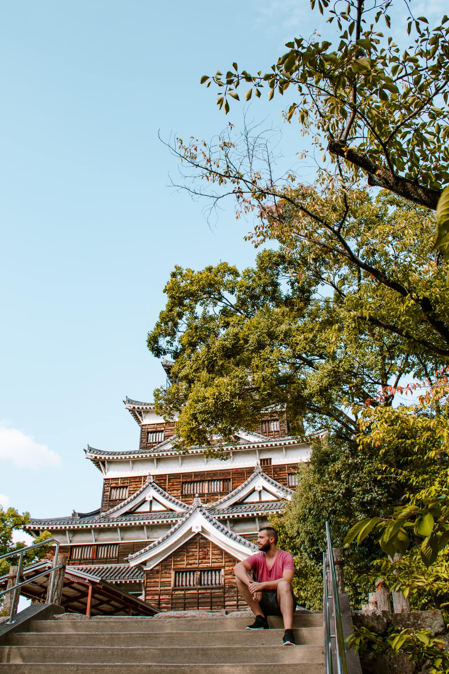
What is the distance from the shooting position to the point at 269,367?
11.2 m

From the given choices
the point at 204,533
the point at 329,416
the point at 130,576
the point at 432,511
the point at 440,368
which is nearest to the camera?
the point at 432,511

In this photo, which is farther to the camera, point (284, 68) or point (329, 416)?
point (329, 416)

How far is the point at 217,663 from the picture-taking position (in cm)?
420

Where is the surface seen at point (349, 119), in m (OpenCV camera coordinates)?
(1.41, -2.45, 5.44)

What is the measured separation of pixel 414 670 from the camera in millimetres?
4734

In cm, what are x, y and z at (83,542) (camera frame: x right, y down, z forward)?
(-702, 1020, 2402)

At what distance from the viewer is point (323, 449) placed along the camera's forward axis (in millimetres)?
12953

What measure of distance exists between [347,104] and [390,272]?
16.0 ft

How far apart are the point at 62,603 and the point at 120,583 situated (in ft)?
25.0

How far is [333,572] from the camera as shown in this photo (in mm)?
3988

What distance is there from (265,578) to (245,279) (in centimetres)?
952

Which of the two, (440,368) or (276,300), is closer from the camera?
(440,368)

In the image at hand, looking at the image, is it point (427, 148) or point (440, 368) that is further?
point (440, 368)

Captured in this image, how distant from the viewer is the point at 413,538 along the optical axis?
10.2m

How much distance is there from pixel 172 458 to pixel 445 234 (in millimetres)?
26198

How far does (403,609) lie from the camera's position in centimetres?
592

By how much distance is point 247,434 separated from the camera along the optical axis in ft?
83.8

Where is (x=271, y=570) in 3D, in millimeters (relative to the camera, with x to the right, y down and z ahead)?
(509, 2529, 5223)

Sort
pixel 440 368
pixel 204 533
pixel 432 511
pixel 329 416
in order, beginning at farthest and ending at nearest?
pixel 204 533 > pixel 329 416 > pixel 440 368 > pixel 432 511

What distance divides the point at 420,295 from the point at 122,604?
13805mm

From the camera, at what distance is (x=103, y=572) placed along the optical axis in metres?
21.8

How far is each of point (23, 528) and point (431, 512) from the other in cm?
2196
